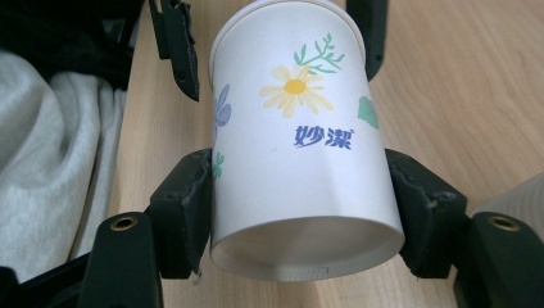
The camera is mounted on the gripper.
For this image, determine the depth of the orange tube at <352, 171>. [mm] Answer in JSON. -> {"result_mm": null}
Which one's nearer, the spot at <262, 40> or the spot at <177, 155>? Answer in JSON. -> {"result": "spot at <262, 40>"}
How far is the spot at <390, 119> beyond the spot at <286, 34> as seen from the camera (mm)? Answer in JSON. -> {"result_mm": 129}
